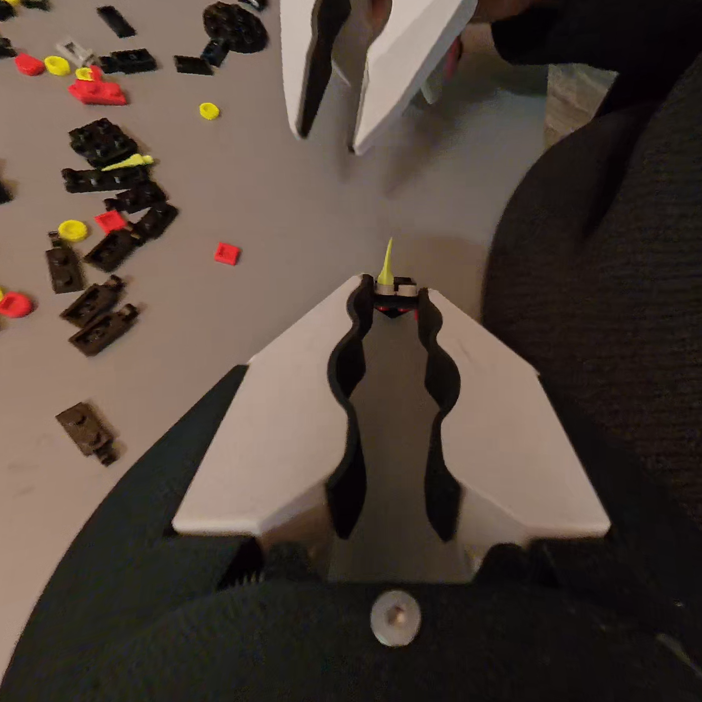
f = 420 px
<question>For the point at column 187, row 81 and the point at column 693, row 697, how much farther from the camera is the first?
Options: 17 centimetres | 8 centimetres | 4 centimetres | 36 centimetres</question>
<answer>17 centimetres</answer>
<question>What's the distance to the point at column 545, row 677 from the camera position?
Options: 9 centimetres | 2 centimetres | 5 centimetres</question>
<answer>5 centimetres</answer>
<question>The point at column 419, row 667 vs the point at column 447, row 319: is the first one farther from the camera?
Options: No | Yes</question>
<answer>No</answer>
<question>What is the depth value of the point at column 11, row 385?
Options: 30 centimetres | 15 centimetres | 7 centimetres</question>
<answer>15 centimetres</answer>
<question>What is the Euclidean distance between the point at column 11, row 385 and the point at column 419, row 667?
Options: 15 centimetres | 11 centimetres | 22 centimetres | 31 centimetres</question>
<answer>15 centimetres</answer>
